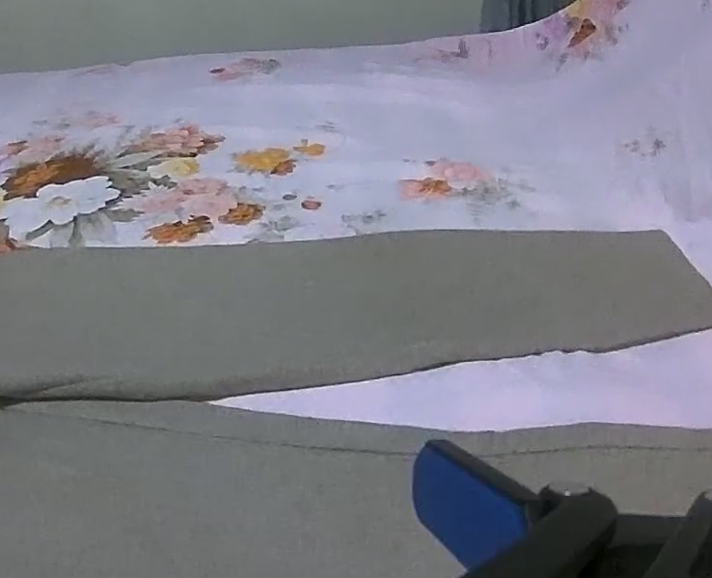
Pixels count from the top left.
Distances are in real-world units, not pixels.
The segment joining the point at (251, 249) and the point at (541, 237) has a length of 269 mm.
A straight line from the point at (143, 451) to the point at (404, 236) would be 333 mm long.
The point at (397, 470) lies at a distance from the point at (385, 292) of about 200 mm.
Of the point at (397, 470) and the point at (541, 237), the lower depth value goes to the point at (397, 470).
Relative to the camera, the point at (58, 234) sits at a depth of 673 mm.
Comparing the point at (251, 249) and the point at (143, 451), the smaller distance from the camera belongs to the point at (143, 451).
